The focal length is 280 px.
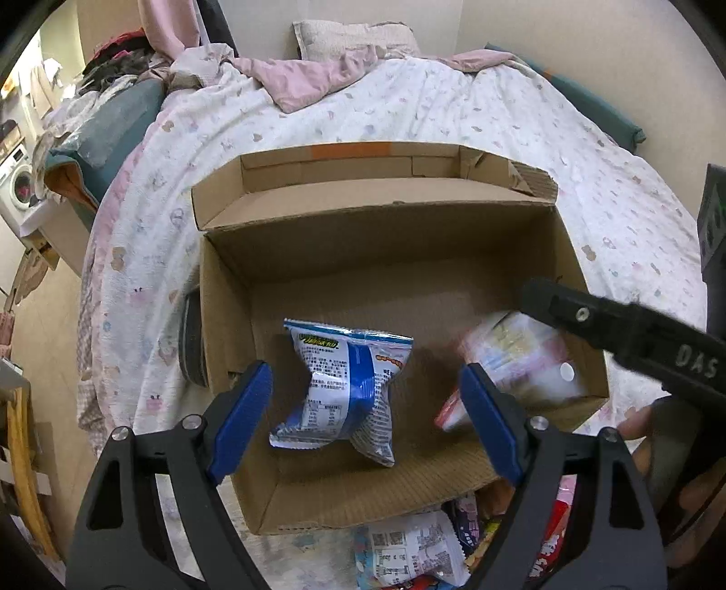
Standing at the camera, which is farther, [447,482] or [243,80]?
[243,80]

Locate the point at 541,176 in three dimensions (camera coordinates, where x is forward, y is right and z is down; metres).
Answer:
(0.216, 0.172, -0.111)

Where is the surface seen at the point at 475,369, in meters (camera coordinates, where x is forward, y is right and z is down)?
(0.102, 0.044, 0.031)

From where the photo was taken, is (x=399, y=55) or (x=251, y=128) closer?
(x=251, y=128)

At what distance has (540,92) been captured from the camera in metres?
0.68

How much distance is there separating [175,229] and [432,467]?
361mm

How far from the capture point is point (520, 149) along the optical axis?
445 mm

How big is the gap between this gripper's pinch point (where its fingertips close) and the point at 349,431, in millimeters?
79

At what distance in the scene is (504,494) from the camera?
0.517 ft

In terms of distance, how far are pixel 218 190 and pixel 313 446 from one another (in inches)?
8.12

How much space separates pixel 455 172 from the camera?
34.4 centimetres

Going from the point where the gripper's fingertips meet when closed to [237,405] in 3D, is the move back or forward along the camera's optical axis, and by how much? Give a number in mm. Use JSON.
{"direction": "back", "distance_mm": 51}

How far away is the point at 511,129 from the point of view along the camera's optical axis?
0.52m

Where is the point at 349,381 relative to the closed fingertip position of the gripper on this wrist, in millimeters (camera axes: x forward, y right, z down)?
(48, -10, 25)

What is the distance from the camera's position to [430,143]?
1.061 feet

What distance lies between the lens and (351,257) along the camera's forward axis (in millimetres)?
229

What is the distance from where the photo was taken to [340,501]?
0.459ft

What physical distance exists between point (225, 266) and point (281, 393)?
113 millimetres

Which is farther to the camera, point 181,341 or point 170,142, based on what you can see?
point 170,142

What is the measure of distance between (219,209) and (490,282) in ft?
0.88

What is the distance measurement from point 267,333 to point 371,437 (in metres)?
0.12

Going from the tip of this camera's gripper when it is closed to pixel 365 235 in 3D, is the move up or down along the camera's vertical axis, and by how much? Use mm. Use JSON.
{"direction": "up", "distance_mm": 74}

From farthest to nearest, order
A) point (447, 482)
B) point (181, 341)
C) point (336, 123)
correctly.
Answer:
point (336, 123) → point (181, 341) → point (447, 482)

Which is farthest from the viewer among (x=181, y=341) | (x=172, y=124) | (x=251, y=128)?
(x=251, y=128)

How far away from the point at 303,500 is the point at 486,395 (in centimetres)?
14.5

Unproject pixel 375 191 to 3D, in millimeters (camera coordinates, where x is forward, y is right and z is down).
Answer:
(211, 9, -78)

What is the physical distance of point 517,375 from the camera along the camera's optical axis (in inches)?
7.01
